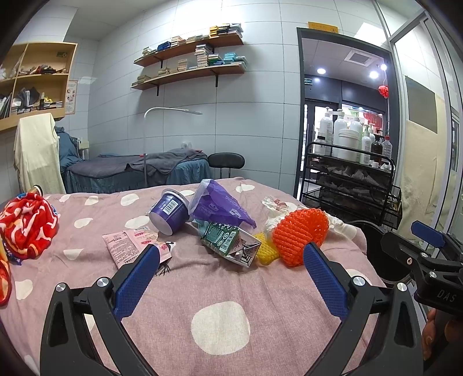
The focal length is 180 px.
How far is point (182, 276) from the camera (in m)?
0.227
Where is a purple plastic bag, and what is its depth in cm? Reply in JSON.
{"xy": [215, 206], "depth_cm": 33.8}
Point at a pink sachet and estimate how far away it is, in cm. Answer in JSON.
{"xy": [131, 243], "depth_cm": 26.3}
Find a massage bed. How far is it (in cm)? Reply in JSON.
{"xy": [139, 170], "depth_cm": 99.9}
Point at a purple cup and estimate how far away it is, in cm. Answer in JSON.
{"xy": [169, 212], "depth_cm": 32.1}
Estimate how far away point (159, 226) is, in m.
0.340
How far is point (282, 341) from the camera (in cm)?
12.3
